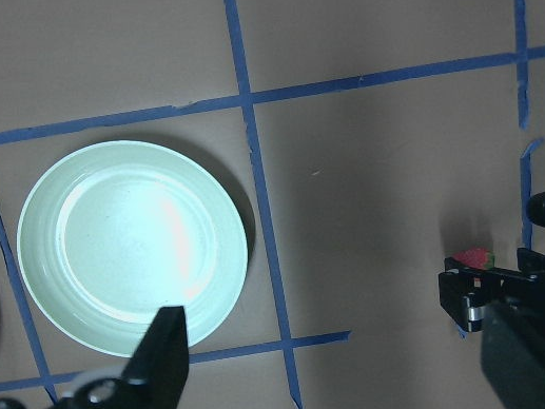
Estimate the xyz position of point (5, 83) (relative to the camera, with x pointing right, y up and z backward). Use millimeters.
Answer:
(-220, 100, -417)

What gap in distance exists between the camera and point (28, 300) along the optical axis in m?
0.468

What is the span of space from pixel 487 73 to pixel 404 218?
144 millimetres

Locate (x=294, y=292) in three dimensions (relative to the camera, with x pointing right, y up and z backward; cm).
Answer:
(2.1, -8.3, -46.3)

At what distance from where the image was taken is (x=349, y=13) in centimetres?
39.8

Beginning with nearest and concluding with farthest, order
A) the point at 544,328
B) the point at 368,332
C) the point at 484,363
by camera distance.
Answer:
the point at 484,363 < the point at 544,328 < the point at 368,332

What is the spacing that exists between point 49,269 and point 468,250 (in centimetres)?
37.6

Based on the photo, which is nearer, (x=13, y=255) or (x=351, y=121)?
(x=351, y=121)

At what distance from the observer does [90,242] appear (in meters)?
0.446

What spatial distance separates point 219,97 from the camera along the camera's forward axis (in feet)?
1.369

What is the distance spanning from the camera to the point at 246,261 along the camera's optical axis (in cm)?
43.0

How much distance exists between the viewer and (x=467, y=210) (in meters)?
0.440

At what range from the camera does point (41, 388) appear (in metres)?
0.492

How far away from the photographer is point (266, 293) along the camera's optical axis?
46.4cm

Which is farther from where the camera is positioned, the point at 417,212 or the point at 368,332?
the point at 368,332

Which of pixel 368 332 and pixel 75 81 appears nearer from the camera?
pixel 75 81

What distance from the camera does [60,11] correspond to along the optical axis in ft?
1.317

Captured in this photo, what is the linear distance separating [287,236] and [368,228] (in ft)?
0.244

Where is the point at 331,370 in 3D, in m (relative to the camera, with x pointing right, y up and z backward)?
(0.058, -0.163, -0.484)

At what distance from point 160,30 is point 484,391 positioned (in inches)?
18.01

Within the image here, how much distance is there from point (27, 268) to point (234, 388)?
0.221 m

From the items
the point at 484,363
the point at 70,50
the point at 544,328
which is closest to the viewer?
the point at 484,363

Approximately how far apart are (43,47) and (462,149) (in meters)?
0.362
